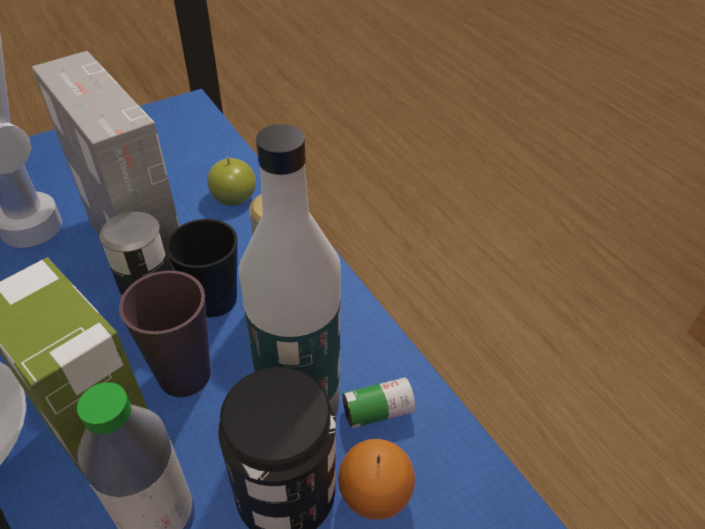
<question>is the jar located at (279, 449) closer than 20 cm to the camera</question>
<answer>no</answer>
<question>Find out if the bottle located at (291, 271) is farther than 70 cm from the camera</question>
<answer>no</answer>
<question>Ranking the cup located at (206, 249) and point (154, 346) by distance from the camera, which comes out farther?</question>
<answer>cup located at (206, 249)</answer>
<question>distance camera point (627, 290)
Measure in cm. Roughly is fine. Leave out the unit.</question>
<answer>188</answer>
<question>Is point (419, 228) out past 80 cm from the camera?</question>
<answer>yes</answer>
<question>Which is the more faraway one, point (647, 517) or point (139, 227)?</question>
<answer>point (647, 517)</answer>
